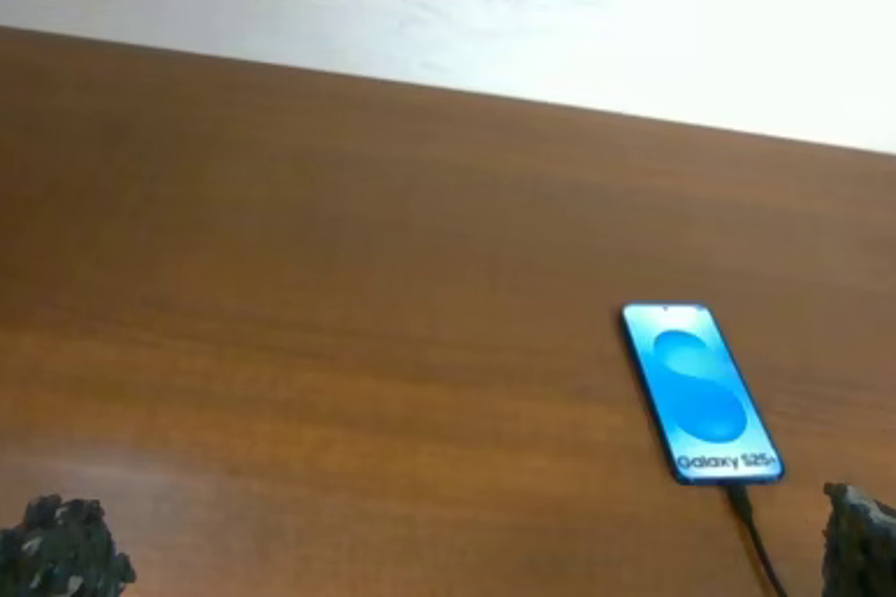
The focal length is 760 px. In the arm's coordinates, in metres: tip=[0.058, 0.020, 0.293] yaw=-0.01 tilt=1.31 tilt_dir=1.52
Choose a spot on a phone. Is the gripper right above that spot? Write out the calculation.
Phone: at (718, 442)
Spot straight below the gripper: below the picture
Error right in the picture ≈ 0.208 m
Error up in the picture ≈ 0.254 m
Picture right, in the arm's axes = (cos(yaw), sin(yaw)) = (cos(-0.01), sin(-0.01)) = (1.000, -0.010)
Picture up, in the arm's axes = (-sin(yaw), cos(yaw)) = (0.010, 1.000)
Move = error right × picture right + error up × picture up = 0.208 × (1.000, -0.010) + 0.254 × (0.010, 1.000) = (0.211, 0.252) m
Target = tip + move = (0.058, 0.020) + (0.211, 0.252) = (0.269, 0.272) m
Distance to move = √(0.211² + 0.252²) = 0.329 m
Lined up (within 0.02 m)? 0.329 ≥ 0.02, so no
